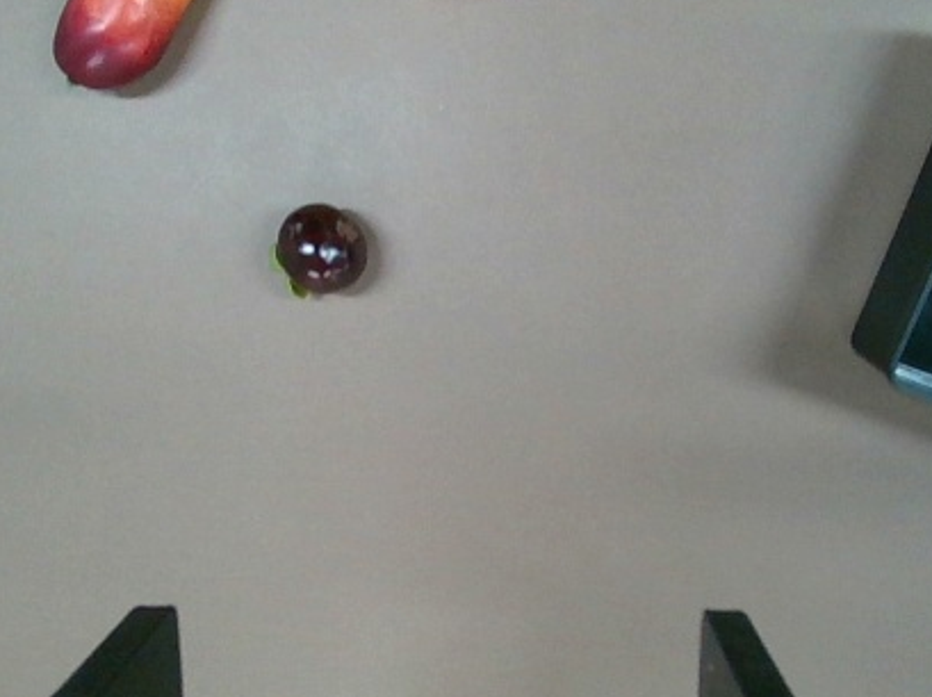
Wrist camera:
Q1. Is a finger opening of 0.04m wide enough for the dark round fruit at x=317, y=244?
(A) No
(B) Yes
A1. (A)

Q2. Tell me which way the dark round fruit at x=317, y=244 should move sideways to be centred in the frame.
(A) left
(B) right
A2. (B)

